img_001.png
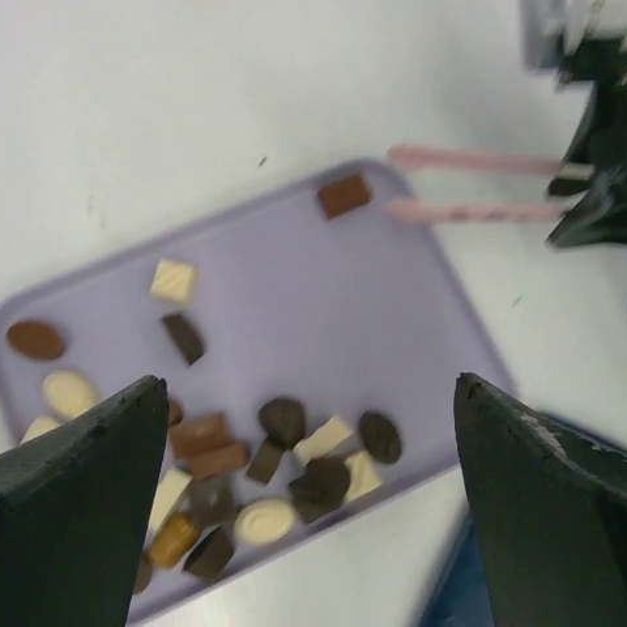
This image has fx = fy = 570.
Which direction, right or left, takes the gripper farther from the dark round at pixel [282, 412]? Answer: Right
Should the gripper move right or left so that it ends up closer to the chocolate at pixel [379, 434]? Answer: Right
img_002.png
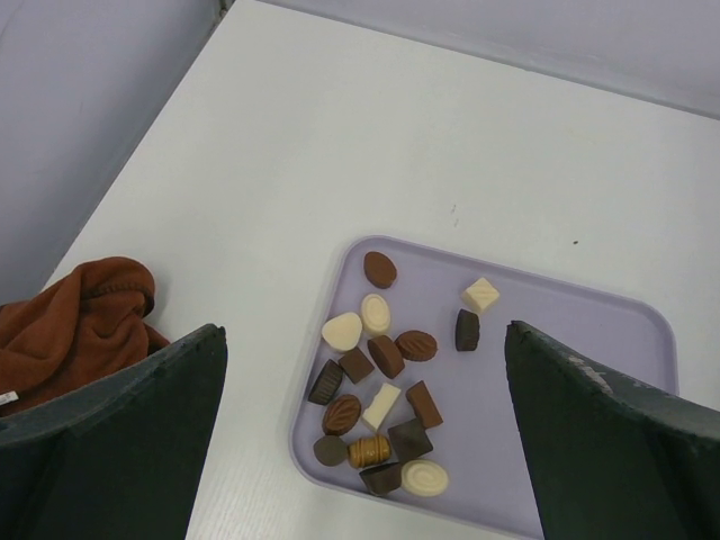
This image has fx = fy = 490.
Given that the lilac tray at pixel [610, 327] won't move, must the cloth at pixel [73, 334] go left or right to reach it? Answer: Right
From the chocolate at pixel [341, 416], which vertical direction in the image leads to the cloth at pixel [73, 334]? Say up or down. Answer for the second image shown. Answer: Up
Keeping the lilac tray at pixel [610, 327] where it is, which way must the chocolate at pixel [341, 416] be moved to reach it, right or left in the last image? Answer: Right
